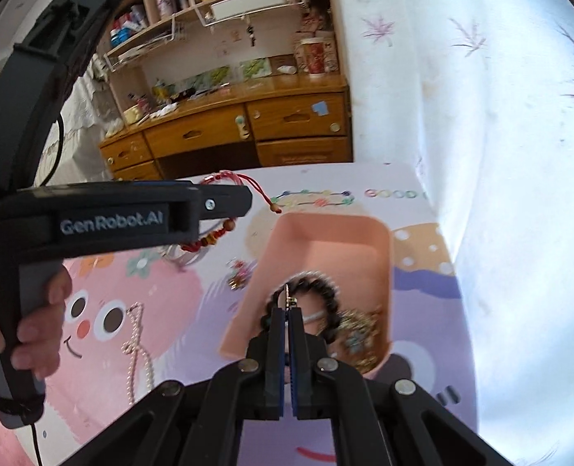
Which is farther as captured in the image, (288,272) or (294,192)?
(294,192)

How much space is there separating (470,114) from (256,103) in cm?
71.9

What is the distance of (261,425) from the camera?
0.554 feet

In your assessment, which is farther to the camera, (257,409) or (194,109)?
(194,109)

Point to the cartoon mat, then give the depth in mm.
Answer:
(153, 294), 299 mm

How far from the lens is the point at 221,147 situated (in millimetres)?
933

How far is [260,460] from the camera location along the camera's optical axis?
145 millimetres

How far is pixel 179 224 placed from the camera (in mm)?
80

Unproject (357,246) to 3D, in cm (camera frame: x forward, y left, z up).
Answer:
(29.5, -8.6, -1.6)

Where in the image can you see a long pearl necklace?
(135, 343)

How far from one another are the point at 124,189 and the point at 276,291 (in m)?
0.21

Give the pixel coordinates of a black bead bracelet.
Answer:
[327, 290]

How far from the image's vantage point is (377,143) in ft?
1.53

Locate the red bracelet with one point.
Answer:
[210,235]

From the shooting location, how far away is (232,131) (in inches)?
34.05

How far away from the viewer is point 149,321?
10.51 inches

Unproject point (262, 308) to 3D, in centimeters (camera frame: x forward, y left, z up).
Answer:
(24.2, 2.5, -7.5)

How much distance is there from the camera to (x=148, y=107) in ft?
3.88

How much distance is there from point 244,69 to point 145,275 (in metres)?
1.25

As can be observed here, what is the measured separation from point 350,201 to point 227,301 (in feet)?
0.74

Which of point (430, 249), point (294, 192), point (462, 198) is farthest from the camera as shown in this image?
point (294, 192)

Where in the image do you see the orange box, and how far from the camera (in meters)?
(333, 249), 0.299 meters
